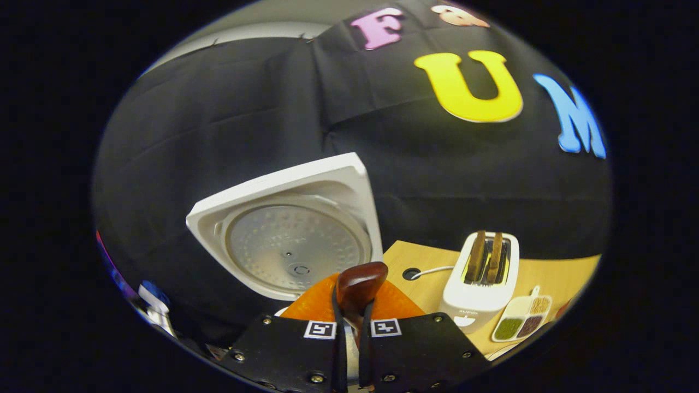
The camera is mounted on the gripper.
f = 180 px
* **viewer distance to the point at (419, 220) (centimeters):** 61.7
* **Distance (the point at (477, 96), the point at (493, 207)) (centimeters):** 42.0
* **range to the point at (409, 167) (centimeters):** 56.4
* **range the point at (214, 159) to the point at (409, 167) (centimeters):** 84.7
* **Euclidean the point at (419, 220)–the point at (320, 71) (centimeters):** 80.4
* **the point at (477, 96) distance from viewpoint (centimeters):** 31.7
